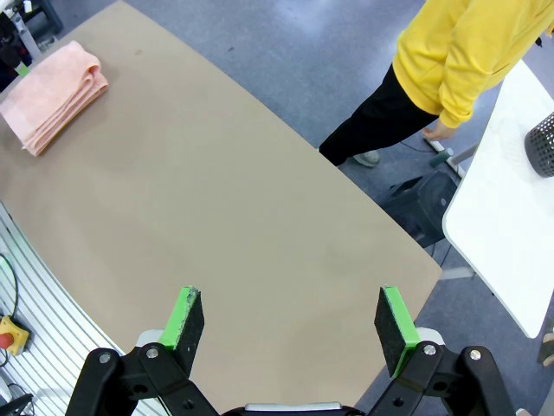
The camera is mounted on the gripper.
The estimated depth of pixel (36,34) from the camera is 1441 millimetres.
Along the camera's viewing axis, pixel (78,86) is 572 millimetres out.
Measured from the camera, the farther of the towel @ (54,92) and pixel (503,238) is pixel (503,238).
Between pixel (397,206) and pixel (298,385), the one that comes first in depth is pixel (298,385).
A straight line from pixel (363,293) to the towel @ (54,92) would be 842 millimetres long.
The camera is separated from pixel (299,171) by 683 millimetres.
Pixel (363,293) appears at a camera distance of 648 millimetres.
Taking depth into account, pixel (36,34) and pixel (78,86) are 1788 millimetres apart.
